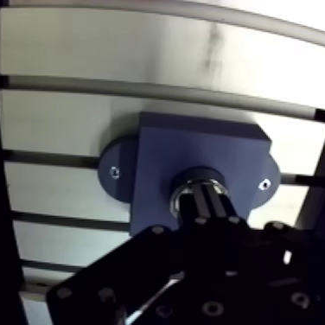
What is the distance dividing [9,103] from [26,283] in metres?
0.16

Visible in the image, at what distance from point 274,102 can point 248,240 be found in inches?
4.52

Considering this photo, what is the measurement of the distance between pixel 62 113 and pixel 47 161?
0.04 metres

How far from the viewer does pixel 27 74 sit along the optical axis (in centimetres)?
17.7

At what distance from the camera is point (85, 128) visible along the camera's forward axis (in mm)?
197

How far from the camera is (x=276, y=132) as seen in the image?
0.21 m

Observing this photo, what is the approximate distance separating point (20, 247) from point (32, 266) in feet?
0.08

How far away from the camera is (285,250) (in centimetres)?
12.4

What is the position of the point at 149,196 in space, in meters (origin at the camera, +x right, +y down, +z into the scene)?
(-0.007, 0.020, 0.192)

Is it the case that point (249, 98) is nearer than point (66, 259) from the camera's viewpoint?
Yes

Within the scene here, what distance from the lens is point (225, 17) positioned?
0.577 feet

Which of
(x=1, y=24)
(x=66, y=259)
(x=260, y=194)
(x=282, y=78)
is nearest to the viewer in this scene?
(x=1, y=24)

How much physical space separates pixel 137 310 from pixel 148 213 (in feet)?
0.28

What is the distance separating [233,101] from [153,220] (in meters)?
0.09

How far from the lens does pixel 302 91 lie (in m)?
0.19

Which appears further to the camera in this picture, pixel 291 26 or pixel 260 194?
pixel 260 194

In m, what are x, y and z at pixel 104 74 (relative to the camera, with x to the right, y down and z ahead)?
(-0.033, -0.050, 0.181)

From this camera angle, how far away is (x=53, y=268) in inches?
9.99

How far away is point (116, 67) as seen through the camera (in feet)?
0.59

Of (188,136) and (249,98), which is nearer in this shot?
(188,136)

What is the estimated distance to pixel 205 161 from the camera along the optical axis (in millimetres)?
186

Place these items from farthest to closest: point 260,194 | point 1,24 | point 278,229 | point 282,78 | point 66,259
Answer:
point 66,259
point 260,194
point 282,78
point 1,24
point 278,229

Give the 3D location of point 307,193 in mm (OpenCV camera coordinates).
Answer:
(109, 23, 231)
